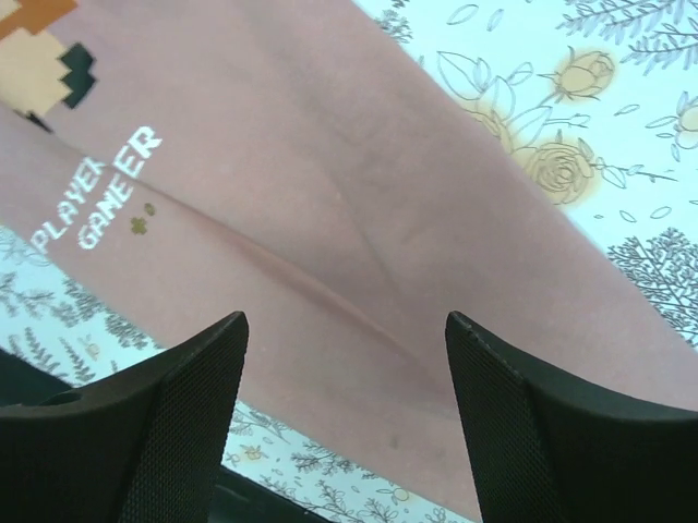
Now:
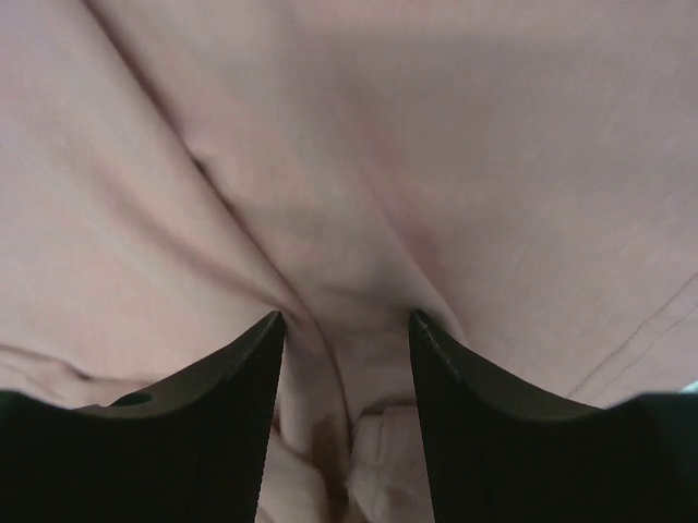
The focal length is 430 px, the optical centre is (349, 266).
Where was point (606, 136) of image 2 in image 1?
out of view
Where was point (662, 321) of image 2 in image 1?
out of view
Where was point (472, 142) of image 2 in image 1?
out of view
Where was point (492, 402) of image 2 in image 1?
on the gripper
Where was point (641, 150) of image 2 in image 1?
out of view
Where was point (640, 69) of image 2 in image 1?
out of view
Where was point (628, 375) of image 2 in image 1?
out of view
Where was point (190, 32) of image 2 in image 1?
out of view
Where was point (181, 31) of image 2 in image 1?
out of view
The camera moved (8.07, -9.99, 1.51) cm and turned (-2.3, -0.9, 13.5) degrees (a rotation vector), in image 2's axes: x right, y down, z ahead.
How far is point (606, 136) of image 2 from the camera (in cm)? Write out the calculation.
Match in image 1: out of view, so can't triangulate
Depth: about 12.1 cm
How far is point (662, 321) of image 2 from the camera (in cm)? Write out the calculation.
Match in image 1: out of view, so can't triangulate
Depth: about 13.6 cm
